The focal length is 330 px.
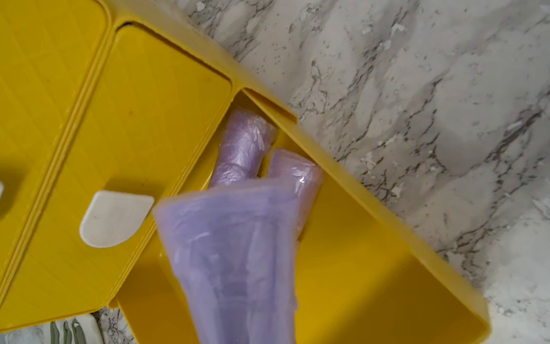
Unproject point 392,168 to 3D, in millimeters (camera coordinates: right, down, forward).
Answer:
(73, -1, 216)

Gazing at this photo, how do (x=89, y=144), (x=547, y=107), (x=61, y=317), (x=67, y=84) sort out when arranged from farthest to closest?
(x=61, y=317)
(x=547, y=107)
(x=89, y=144)
(x=67, y=84)

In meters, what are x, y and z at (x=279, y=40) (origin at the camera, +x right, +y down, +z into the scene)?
(0.002, -0.097, 0.276)

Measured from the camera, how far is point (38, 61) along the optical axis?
11.4cm

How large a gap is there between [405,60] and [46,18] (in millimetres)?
194

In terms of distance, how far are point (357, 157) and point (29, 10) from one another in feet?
0.612

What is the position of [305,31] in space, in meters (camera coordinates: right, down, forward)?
(0.022, -0.098, 0.263)

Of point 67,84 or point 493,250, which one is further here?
point 493,250

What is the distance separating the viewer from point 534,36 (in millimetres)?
189

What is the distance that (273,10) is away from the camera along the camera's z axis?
28.2 centimetres

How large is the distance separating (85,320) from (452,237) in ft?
1.248

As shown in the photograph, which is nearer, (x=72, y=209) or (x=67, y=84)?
(x=67, y=84)

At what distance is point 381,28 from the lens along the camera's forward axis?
9.15 inches

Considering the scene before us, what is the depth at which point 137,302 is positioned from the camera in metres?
0.252

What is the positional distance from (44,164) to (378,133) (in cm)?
18.9

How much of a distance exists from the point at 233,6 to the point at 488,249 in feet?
0.863

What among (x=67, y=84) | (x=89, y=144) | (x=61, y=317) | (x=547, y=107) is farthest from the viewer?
(x=61, y=317)

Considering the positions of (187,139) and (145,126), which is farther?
(187,139)

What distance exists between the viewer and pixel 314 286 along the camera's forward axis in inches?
8.87

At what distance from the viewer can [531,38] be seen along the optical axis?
189 millimetres

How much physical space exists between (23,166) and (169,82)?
0.071m

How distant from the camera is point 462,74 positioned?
0.667 ft

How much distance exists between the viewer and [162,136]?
0.561 feet
